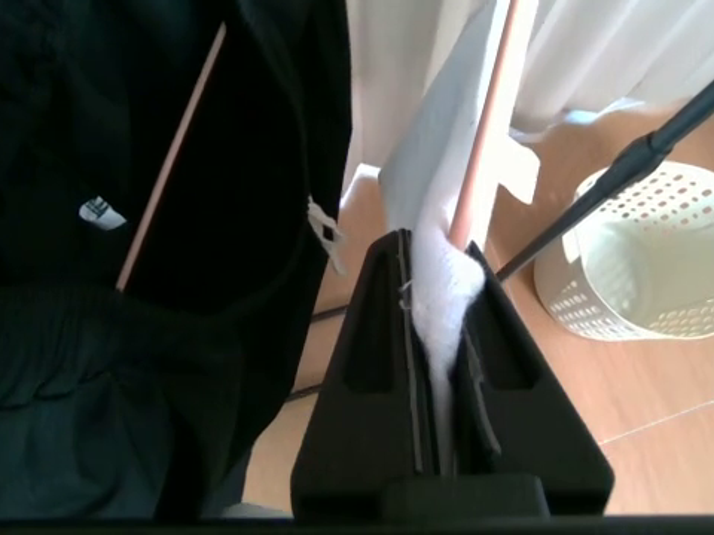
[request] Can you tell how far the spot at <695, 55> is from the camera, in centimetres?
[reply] 103.7 cm
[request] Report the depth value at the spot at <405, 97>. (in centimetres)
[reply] 93.8 cm
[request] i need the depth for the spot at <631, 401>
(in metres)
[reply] 1.110 m
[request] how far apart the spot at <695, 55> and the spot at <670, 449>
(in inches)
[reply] 35.9 in
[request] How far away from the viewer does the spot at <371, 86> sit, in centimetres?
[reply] 88.4 cm
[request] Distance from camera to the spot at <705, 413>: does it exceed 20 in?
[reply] Yep
